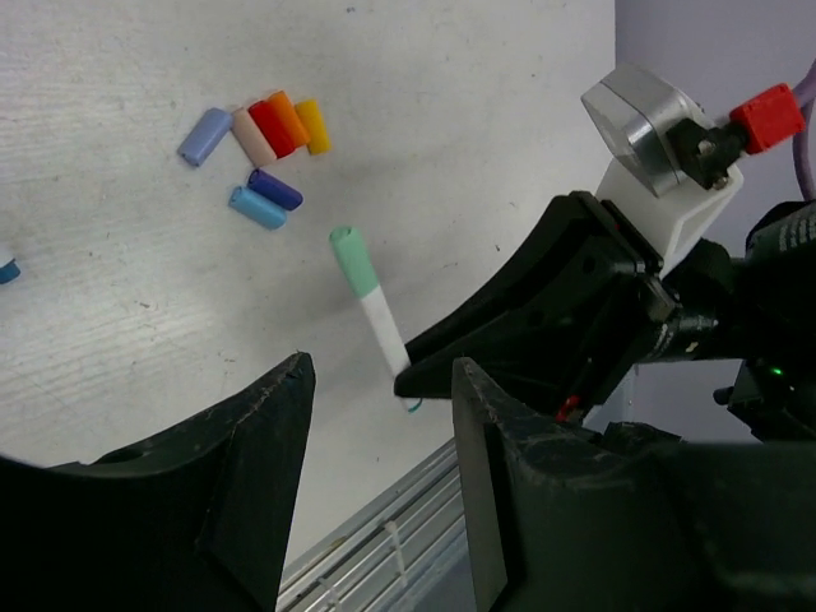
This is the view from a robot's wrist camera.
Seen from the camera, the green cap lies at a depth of 0.19 m.
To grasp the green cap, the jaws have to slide left.
